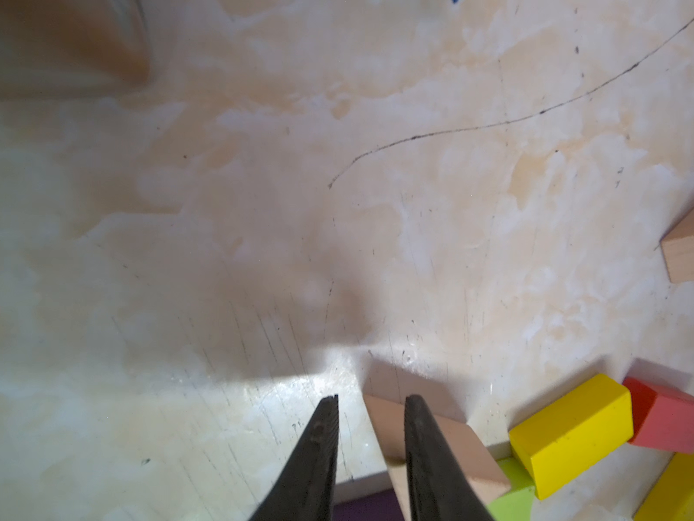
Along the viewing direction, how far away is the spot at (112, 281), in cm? 9.0
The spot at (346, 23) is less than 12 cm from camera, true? Yes.
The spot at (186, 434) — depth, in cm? 10.6
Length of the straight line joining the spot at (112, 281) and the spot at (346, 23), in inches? 3.9
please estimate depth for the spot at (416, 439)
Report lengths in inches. 3.0
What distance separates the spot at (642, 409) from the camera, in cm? 14.4
